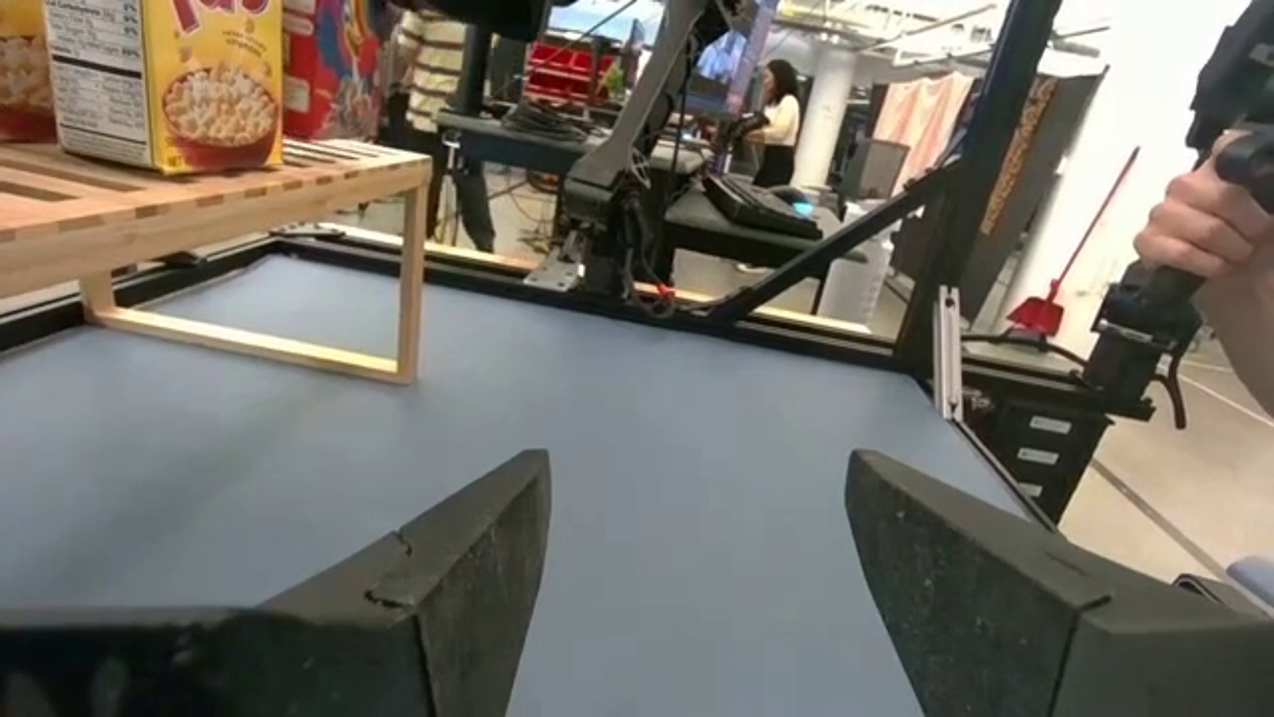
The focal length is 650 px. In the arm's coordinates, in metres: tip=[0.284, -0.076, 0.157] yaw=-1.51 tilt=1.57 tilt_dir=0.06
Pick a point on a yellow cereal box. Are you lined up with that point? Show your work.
Yellow cereal box: at (166, 62)
Spot straight below the gripper: below the picture
Offset right in the picture ≈ -0.195 m
Offset up in the picture ≈ 0.154 m
Picture right, in the arm's axes = (cos(yaw), sin(yaw)) = (cos(-1.51), sin(-1.51)) = (0.061, -0.998)
Picture up, in the arm's axes = (-sin(yaw), cos(yaw)) = (0.998, 0.061)
Move = offset right · picture right + offset up · picture up = -0.195 · (0.061, -0.998) + 0.154 · (0.998, 0.061) = (0.142, 0.204) m
Target = tip + move = (0.284, -0.076) + (0.142, 0.204) = (0.426, 0.128) m
Length of the move = √(0.142² + 0.204²) = 0.249 m
Lined up (within 0.02 m)? 0.249 ≥ 0.02, so no
